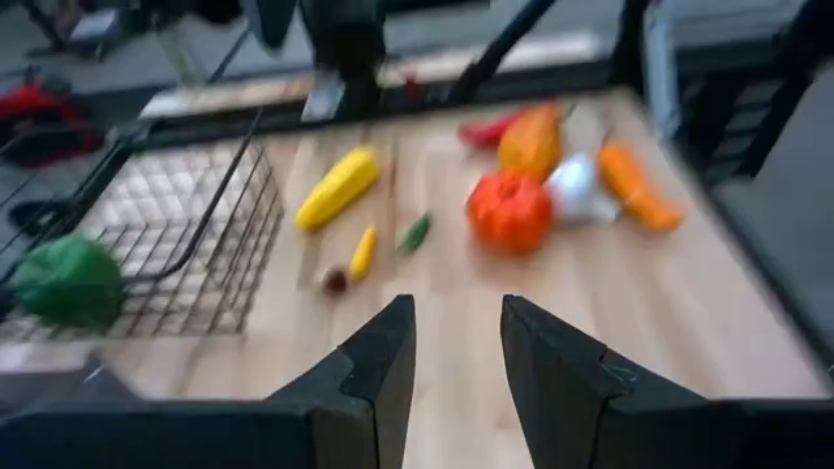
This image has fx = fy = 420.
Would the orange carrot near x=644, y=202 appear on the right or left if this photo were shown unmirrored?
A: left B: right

B

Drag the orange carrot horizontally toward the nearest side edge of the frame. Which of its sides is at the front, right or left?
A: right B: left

A

